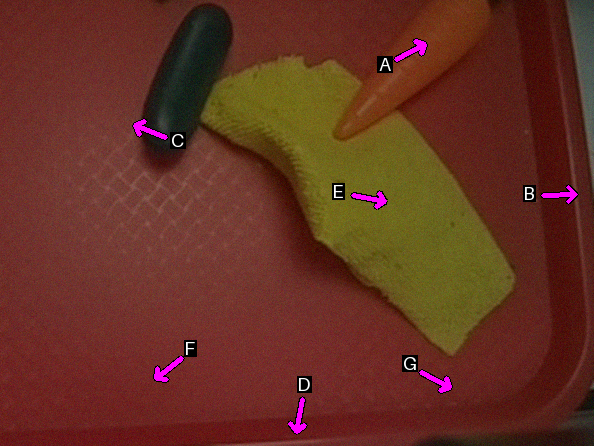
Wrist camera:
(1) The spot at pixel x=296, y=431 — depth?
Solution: 0.278 metres.
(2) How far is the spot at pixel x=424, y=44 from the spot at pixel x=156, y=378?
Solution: Around 0.193 metres, point to point.
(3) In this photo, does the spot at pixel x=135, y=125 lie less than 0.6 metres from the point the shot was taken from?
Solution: yep
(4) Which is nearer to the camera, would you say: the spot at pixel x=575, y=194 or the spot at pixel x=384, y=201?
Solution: Going with the spot at pixel x=384, y=201.
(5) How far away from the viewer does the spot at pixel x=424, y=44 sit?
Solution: Its depth is about 0.309 metres.
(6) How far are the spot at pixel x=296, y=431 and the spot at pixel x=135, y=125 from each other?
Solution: Just about 0.159 metres.
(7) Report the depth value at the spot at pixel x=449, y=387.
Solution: Around 0.307 metres.
